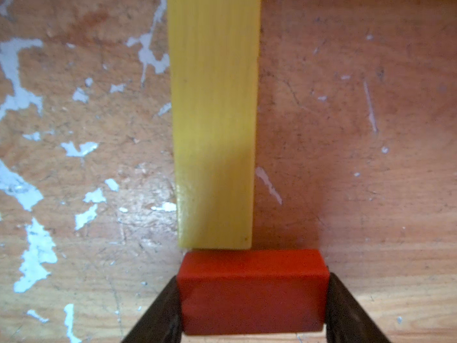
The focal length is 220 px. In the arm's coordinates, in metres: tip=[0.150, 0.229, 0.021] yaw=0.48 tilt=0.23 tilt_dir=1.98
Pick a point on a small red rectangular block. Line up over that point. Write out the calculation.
Small red rectangular block: pixel (244, 291)
Where the gripper would land: (256, 287)
Gap right in the image: about -0.005 m
Gap up in the image: about 0.006 m
Image right, in the arm's axes = (cos(yaw), sin(yaw)) = (cos(0.48), sin(0.48)) = (0.887, 0.462)
Image up, in the arm's axes = (-sin(yaw), cos(yaw)) = (-0.462, 0.887)
Move = gap right * image right + gap up * image up = -0.005 * (0.887, 0.462) + 0.006 * (-0.462, 0.887) = (-0.007, 0.003) m
Target = tip + move = (0.150, 0.229) + (-0.007, 0.003) = (0.143, 0.232) m
Distance to move = sqrt((-0.007)^2 + 0.003^2) = 0.008 m
Lined up already (within 0.02 m)? 0.008 < 0.02, so yes
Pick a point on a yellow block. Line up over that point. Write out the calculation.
Yellow block: pixel (214, 2)
Where the gripper would land: (256, 287)
Gap right in the image: about -0.014 m
Gap up in the image: about 0.102 m
Image right, in the arm's axes = (cos(yaw), sin(yaw)) = (cos(0.48), sin(0.48)) = (0.887, 0.462)
Image up, in the arm's axes = (-sin(yaw), cos(yaw)) = (-0.462, 0.887)
Move = gap right * image right + gap up * image up = -0.014 * (0.887, 0.462) + 0.102 * (-0.462, 0.887) = (-0.060, 0.084) m
Target = tip + move = (0.150, 0.229) + (-0.060, 0.084) = (0.090, 0.313) m
Distance to move = sqrt((-0.060)^2 + 0.084^2) = 0.103 m
Lined up already (within 0.02 m)? 0.103 >= 0.02, so no
